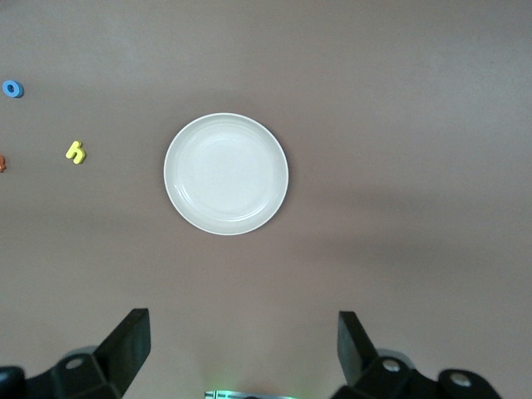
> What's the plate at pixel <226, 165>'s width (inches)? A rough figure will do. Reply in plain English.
It's about 8 inches across.
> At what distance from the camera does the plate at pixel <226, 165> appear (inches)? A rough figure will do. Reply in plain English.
The plate at pixel <226, 165> sits about 21 inches away.
